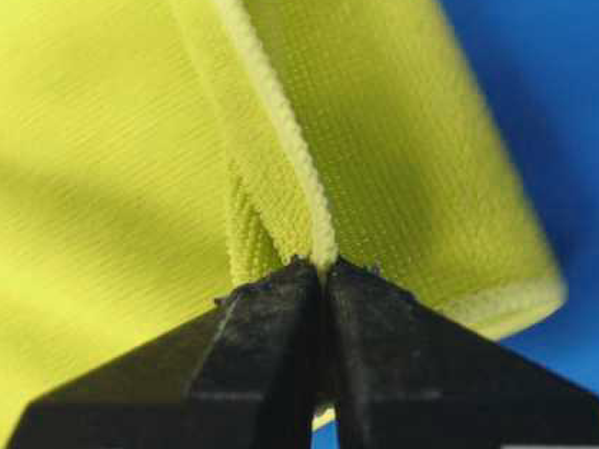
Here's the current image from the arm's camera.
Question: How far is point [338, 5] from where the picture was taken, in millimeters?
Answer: 179 mm, roughly.

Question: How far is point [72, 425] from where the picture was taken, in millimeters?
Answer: 82 mm, roughly.

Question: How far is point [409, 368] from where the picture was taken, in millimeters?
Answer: 96 mm, roughly.

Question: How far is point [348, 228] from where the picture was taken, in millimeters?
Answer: 173 mm, roughly.

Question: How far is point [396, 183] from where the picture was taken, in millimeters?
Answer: 173 mm, roughly.

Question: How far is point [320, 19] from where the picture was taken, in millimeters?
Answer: 180 mm, roughly.

